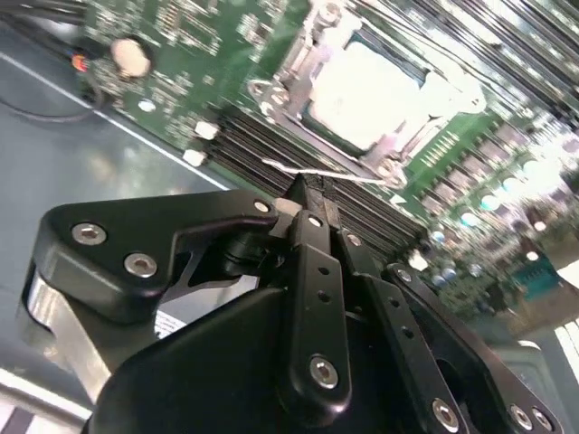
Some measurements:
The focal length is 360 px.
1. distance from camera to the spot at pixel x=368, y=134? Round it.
It's roughly 19 cm from the lens.
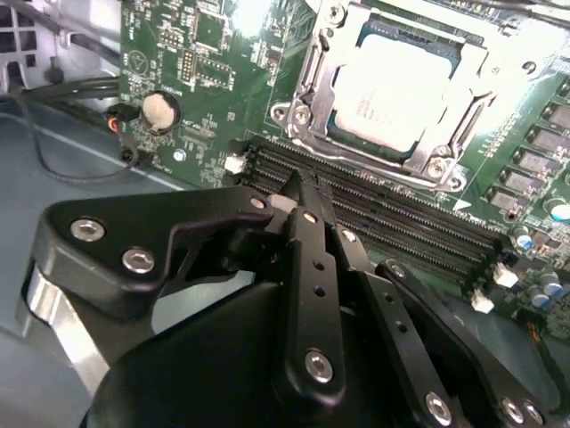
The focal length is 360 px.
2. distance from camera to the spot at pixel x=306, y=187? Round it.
It's roughly 14 cm from the lens.
